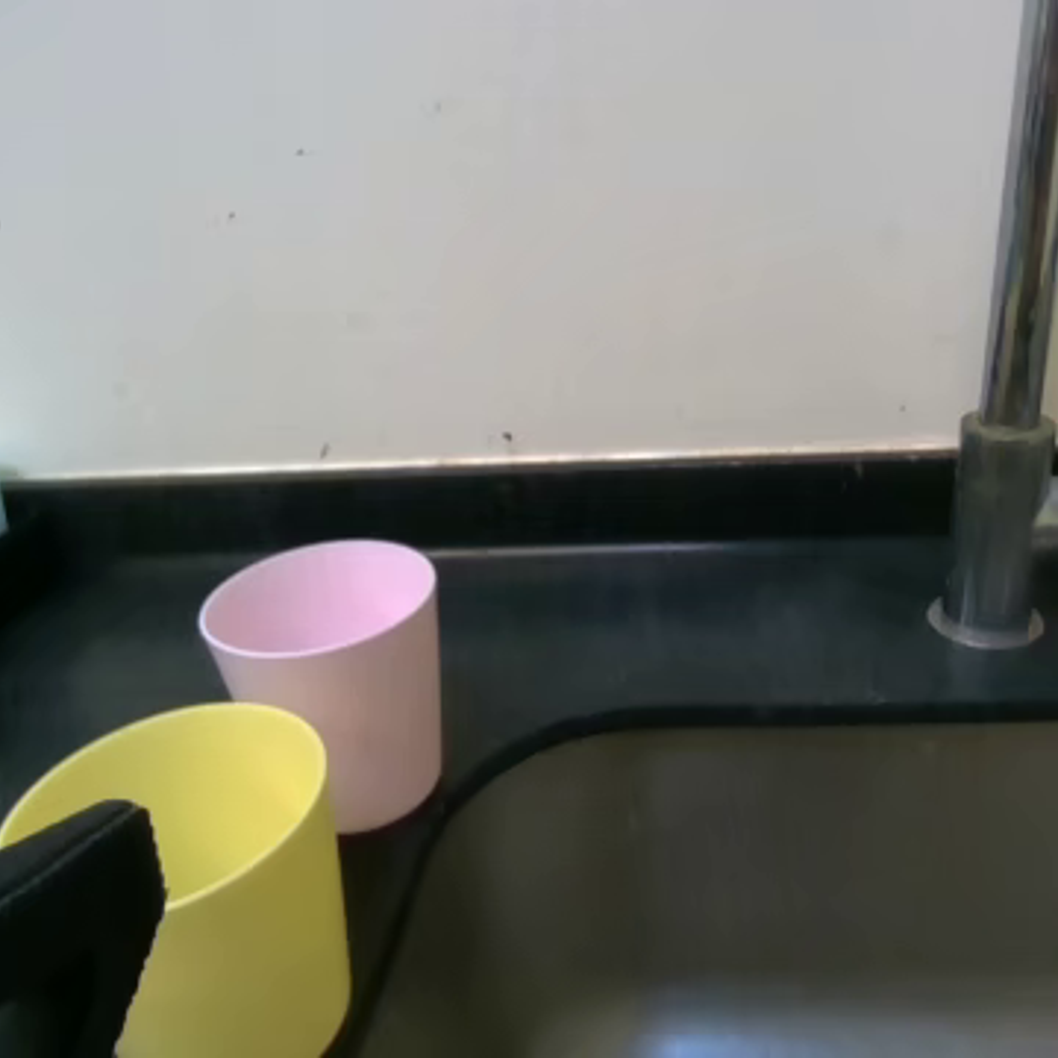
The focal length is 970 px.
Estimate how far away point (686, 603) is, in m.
0.46
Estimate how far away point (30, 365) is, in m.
0.49
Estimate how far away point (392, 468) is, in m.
0.50
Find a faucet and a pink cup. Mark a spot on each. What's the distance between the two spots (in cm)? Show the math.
Faucet: at (1030, 512), depth ≈ 39.1 cm
Pink cup: at (318, 621), depth ≈ 33.8 cm
Difference in the image plane ≈ 27.5 cm
Depth difference = 39.1 - 33.8 = 5.3 cm
Straight-line distance = √(difference in the image plane² + depth difference²) = √(27.5² + 5.3²) = 28.0 cm
